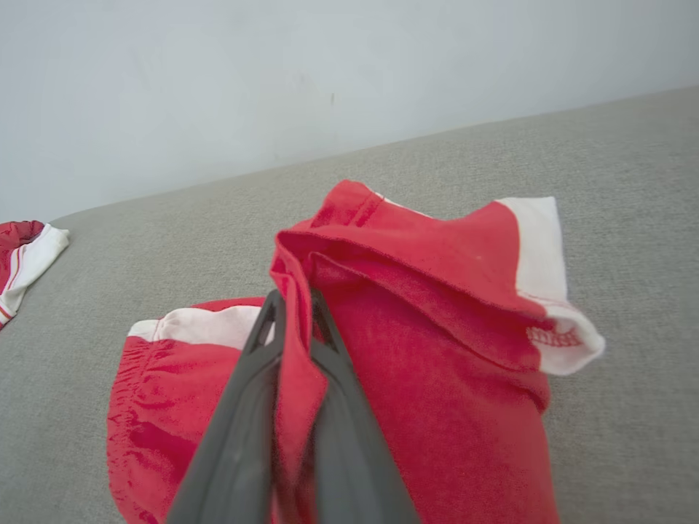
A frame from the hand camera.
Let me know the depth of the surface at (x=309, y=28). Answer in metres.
0.458m.
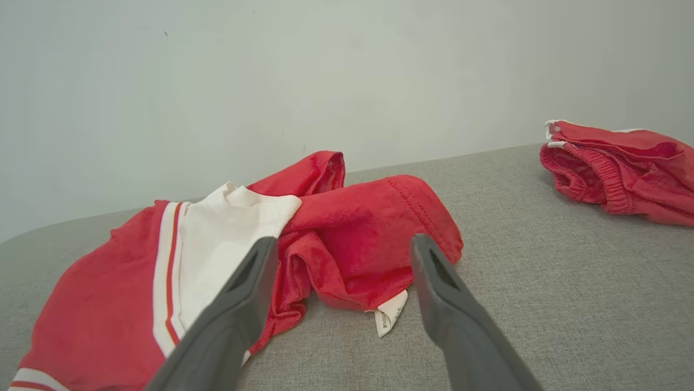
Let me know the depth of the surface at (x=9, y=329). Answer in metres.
0.294m.
